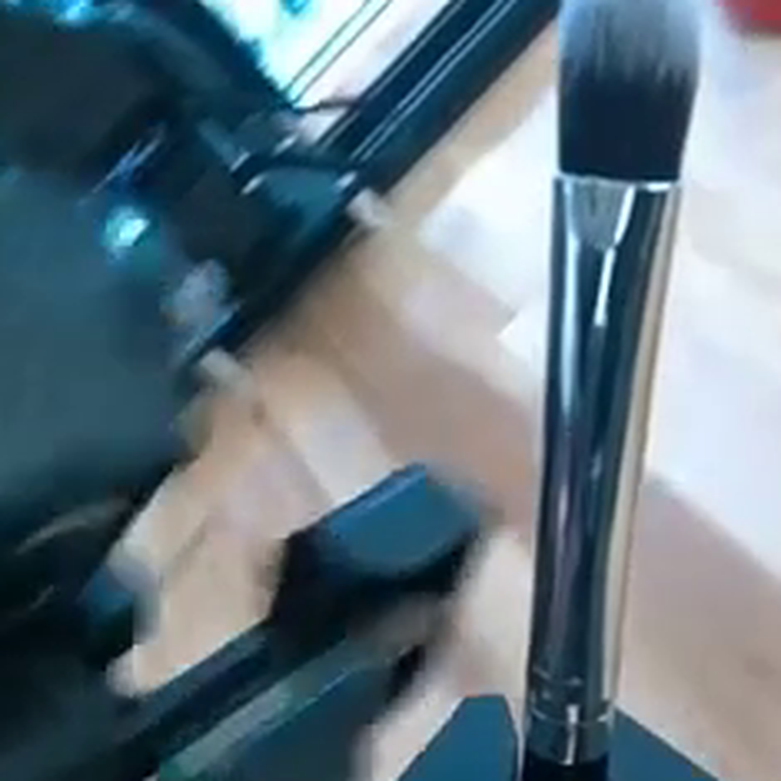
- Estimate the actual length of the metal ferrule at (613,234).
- around 4.3 cm
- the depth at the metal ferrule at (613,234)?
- around 7.1 cm
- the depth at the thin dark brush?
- around 6.6 cm
